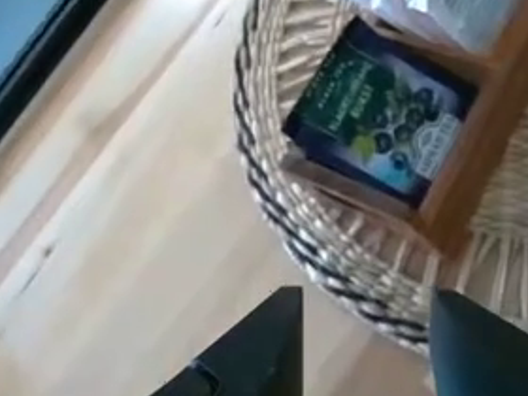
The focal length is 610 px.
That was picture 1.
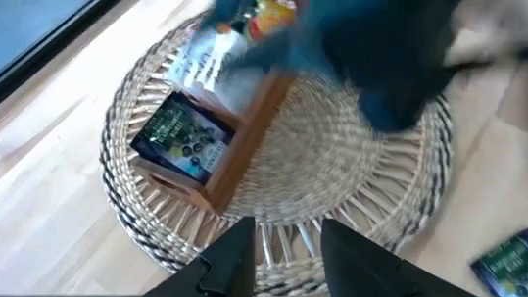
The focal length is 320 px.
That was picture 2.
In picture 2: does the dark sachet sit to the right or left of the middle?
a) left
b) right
a) left
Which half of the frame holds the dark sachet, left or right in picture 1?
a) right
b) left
a) right
